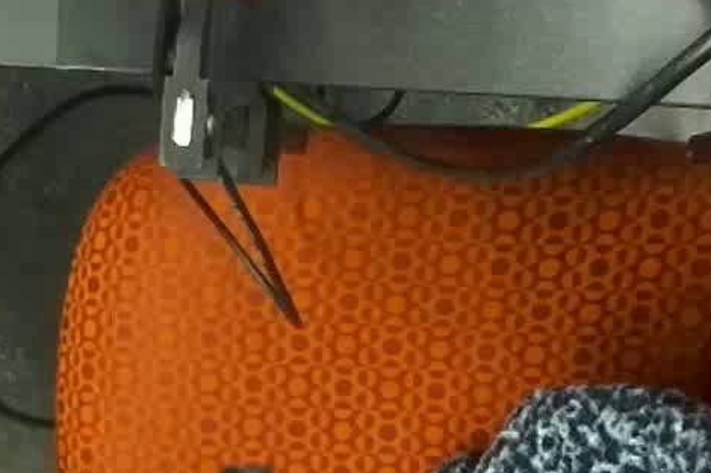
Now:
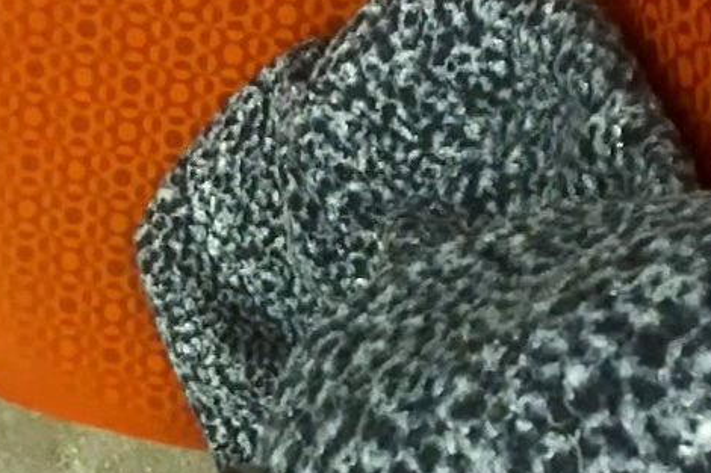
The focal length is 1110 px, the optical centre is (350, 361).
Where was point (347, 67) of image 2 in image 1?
out of view
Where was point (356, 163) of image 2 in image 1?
out of view
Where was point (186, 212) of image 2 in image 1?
out of view
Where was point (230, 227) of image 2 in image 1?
out of view
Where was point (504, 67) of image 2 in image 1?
out of view
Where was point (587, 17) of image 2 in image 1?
out of view
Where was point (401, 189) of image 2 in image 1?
out of view
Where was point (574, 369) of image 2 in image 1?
out of view
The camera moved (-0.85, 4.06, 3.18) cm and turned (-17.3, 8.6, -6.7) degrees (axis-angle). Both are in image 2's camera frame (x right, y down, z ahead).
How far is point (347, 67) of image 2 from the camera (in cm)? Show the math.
Match in image 1: out of view, so can't triangulate
Depth by eye ≈ 54.6 cm
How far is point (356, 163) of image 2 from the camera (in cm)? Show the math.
Match in image 1: out of view, so can't triangulate
Depth by eye ≈ 54.9 cm
